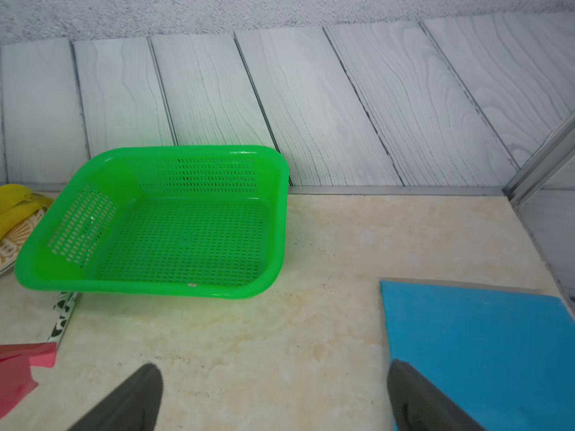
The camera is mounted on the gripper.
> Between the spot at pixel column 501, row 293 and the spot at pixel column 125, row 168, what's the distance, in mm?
637 millimeters
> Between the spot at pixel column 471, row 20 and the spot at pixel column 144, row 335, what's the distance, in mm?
574 millimeters
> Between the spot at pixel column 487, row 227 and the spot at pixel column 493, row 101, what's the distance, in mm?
195 millimeters
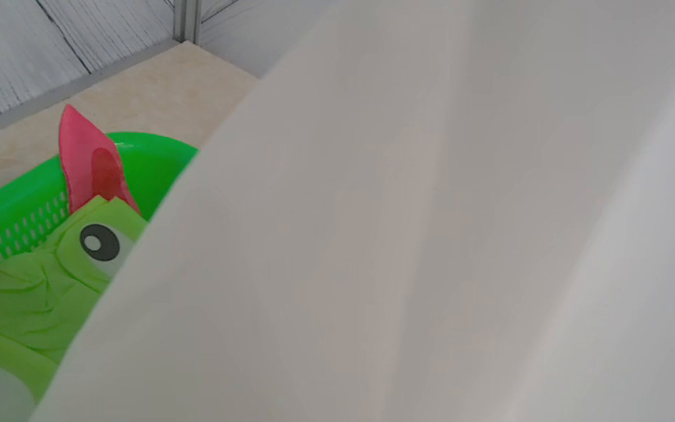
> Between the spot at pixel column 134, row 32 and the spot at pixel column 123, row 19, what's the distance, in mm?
30 millimeters
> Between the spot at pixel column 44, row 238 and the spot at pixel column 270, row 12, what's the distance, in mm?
528 millimeters
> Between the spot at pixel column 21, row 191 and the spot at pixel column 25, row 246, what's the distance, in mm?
35 millimeters
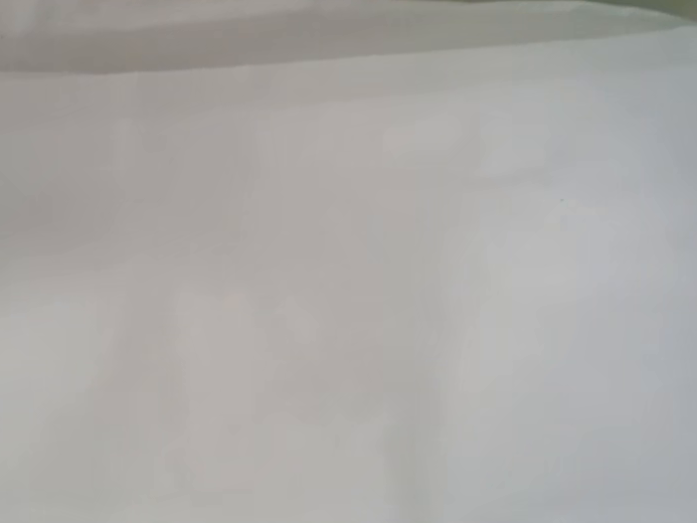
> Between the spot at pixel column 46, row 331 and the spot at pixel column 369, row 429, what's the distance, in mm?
100 millimeters
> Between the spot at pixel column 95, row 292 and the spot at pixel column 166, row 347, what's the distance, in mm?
26 millimeters
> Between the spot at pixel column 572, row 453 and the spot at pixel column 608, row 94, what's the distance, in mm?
104 millimeters
